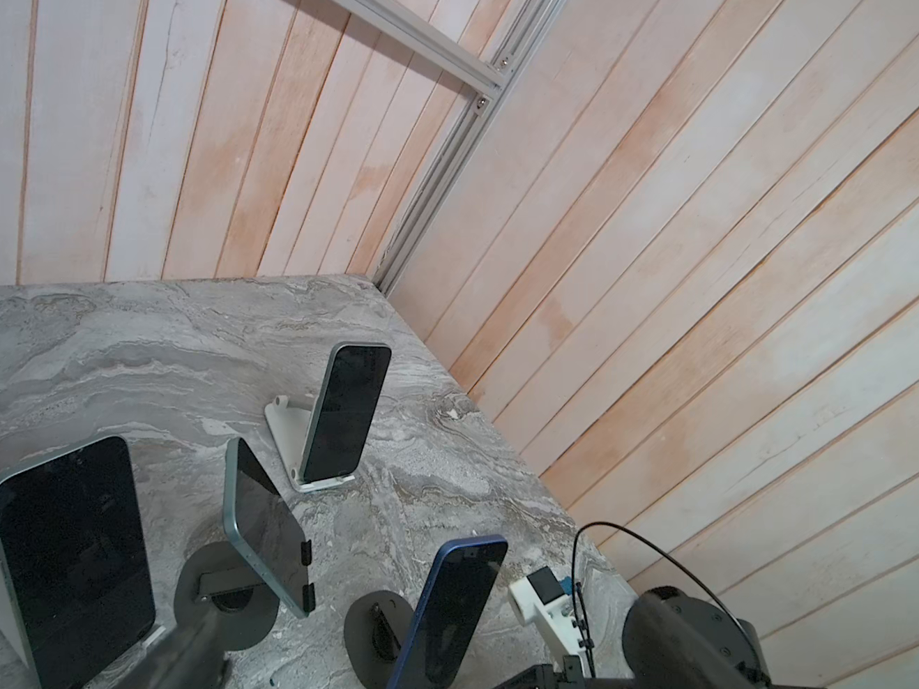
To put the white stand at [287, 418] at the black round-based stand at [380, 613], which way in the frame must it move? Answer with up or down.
down
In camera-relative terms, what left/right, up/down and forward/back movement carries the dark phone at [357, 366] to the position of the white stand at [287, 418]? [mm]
90 left, 57 down, 75 forward
